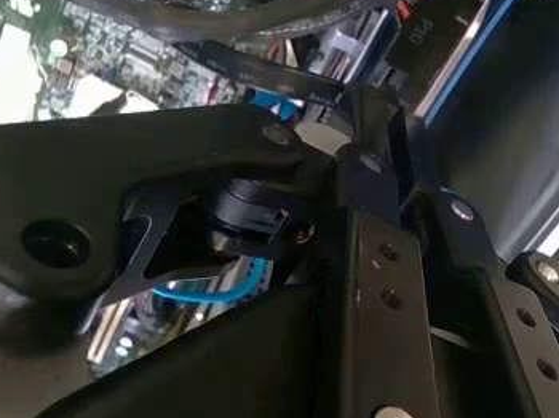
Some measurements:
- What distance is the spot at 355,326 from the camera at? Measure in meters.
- 0.079 m
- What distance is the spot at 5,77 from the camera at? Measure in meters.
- 0.339 m
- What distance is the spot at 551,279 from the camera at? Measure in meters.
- 0.111 m
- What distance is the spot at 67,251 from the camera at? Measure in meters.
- 0.080 m
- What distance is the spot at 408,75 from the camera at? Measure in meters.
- 0.167 m
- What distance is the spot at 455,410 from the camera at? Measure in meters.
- 0.082 m
